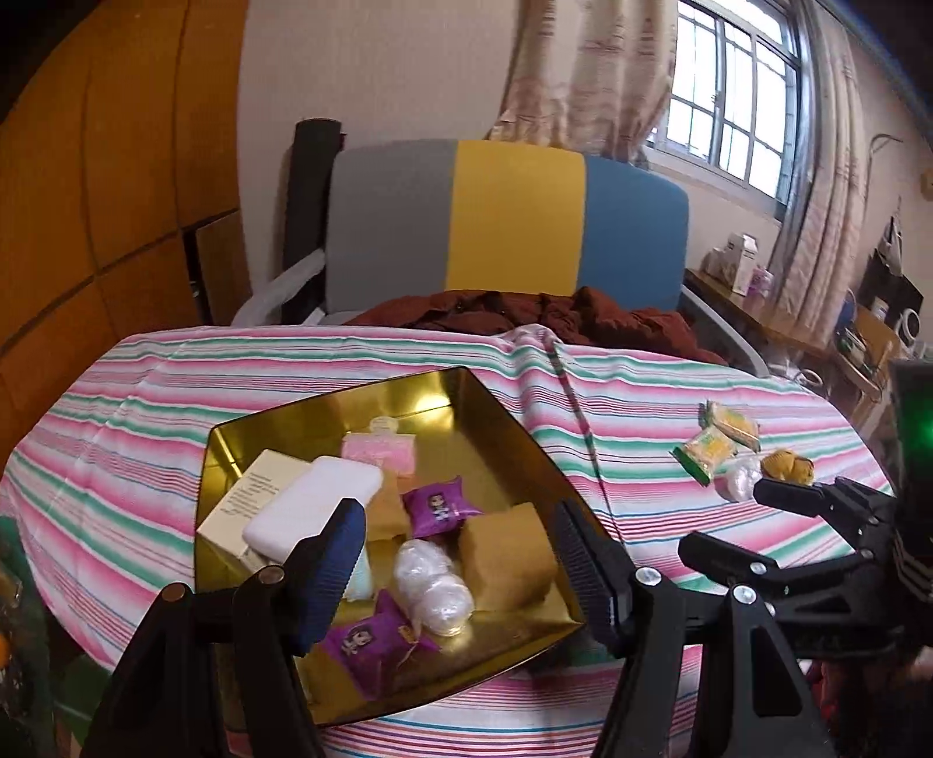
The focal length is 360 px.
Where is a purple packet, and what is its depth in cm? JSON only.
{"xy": [438, 506], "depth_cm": 26.0}
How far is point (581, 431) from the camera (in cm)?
38.6
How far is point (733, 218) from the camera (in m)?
1.040
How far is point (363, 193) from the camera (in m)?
0.904
